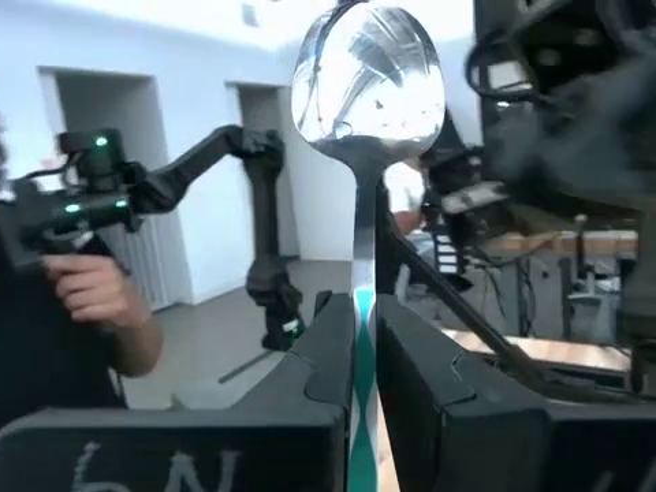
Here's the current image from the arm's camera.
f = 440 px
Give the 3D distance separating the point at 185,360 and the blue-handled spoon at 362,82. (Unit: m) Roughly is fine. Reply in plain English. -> The distance separating the point at 185,360 and the blue-handled spoon at 362,82 is roughly 2.94 m.
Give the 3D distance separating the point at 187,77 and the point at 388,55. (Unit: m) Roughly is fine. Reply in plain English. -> The distance separating the point at 187,77 and the point at 388,55 is roughly 4.15 m.
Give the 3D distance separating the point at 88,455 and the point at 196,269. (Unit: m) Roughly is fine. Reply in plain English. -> The distance separating the point at 88,455 and the point at 196,269 is roughly 4.04 m.
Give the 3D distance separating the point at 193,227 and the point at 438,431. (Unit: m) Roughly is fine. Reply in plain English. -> The distance separating the point at 193,227 and the point at 438,431 is roughly 4.01 m.
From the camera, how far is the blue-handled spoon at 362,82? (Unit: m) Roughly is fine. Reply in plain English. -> In camera coordinates, the blue-handled spoon at 362,82 has a depth of 0.10 m.
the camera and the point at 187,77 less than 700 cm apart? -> yes
